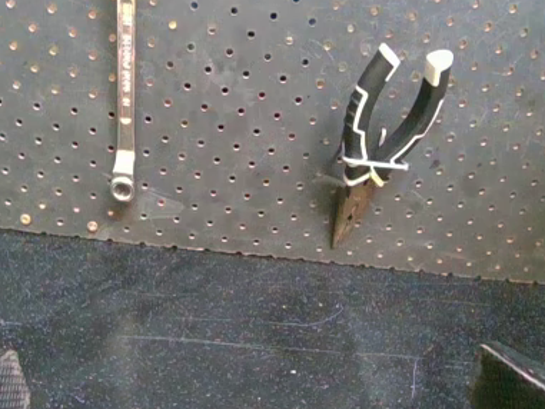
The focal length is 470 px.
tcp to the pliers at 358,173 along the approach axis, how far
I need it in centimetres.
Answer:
22.5
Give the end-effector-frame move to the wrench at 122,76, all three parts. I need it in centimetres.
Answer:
9.2 left, 1.3 up, 24.0 forward
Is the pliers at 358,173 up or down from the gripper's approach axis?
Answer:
down
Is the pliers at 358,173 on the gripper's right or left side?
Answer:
right
